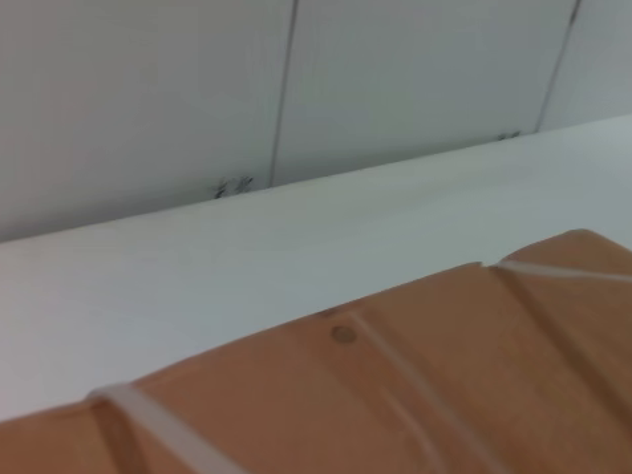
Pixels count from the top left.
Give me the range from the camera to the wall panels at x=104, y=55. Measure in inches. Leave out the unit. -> 20.2
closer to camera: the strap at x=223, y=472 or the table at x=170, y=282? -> strap
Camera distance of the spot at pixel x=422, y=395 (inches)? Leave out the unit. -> 17.4
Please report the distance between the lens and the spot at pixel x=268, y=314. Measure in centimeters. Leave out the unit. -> 49.4
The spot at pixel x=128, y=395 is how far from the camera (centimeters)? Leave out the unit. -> 40.9
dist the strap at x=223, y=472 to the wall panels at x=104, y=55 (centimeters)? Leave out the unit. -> 27.8
